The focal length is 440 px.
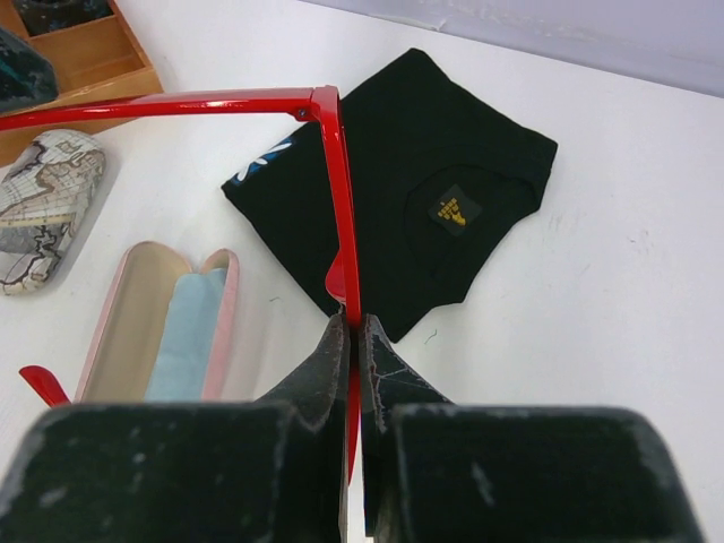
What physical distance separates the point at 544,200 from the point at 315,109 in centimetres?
39.1

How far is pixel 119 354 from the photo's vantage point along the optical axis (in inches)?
12.25

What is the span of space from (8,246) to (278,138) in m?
0.248

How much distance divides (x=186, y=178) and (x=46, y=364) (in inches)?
7.72

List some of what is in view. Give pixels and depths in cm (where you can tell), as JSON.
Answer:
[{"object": "pale blue cloth", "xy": [187, 341], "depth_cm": 34.1}, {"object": "open pink case", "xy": [119, 322], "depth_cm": 31.2}, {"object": "red sunglasses", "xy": [337, 192]}]

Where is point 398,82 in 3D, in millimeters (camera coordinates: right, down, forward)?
(39, -199, 459)

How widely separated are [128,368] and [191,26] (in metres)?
0.406

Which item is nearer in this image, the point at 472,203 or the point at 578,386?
the point at 578,386

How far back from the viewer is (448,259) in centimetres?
38.8

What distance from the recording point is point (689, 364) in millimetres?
380

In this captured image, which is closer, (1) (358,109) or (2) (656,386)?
(2) (656,386)

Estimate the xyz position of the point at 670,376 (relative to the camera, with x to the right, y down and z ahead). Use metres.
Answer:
(0.264, 0.088, 0.374)

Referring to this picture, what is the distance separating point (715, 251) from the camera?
0.434 m

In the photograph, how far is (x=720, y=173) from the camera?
1.574 ft

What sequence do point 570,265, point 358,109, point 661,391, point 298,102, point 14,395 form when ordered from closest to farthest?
point 298,102
point 14,395
point 661,391
point 570,265
point 358,109

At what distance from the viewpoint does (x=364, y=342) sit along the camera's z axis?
11.5cm

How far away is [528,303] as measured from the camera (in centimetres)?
39.2

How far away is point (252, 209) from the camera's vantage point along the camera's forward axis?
0.383 meters
